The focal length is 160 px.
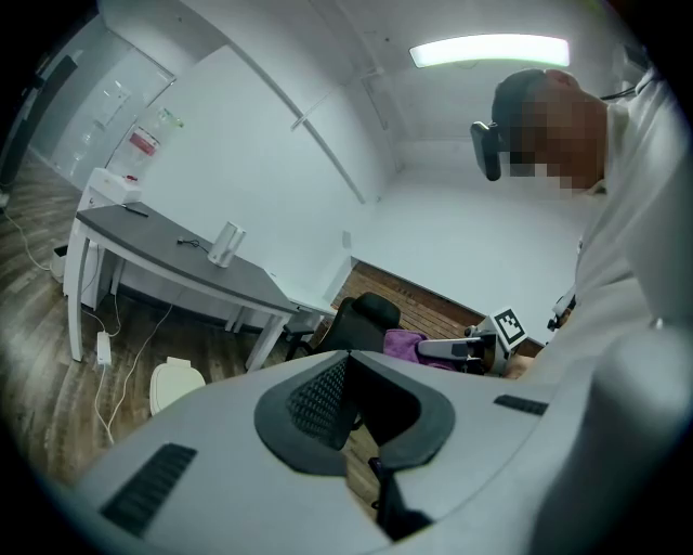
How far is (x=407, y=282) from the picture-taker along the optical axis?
1.75 m

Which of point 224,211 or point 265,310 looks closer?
point 265,310

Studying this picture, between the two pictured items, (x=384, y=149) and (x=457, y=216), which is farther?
(x=384, y=149)

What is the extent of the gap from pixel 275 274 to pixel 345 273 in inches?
36.62

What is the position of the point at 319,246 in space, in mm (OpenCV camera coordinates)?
(-330, -315, 1919)

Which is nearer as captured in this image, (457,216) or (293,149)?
(293,149)

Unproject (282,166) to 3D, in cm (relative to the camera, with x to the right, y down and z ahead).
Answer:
(-59.8, -97.4, 128.5)

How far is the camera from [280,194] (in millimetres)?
1389

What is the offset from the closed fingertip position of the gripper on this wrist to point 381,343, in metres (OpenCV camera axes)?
(0.218, 0.415, 0.921)

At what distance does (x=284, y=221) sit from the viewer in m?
1.51

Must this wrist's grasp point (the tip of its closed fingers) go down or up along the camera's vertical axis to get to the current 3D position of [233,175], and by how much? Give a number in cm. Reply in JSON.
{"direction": "up", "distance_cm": 84.1}

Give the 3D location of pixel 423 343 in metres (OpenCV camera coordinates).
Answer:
(0.118, 0.108, 0.229)

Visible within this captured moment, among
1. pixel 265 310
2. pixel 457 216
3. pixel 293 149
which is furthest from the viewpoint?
pixel 457 216

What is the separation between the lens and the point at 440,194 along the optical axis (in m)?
1.78

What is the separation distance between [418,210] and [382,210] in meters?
0.51

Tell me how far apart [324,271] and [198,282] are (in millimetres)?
1545

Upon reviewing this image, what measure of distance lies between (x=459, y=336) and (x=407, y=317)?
1.777 feet

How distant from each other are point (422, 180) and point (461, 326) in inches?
75.79

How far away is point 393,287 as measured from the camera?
1824 mm

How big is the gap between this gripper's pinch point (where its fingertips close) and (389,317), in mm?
997

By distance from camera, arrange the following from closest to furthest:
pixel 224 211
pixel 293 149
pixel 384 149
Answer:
1. pixel 224 211
2. pixel 293 149
3. pixel 384 149

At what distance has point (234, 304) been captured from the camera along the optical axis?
4.720 feet

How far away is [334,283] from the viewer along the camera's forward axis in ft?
7.11

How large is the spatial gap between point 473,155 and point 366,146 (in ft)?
4.34

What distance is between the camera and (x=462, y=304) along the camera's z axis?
1276mm

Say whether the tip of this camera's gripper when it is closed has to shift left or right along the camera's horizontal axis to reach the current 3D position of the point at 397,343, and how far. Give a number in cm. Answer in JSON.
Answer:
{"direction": "right", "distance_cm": 7.1}

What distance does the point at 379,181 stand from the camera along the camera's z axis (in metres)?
2.13
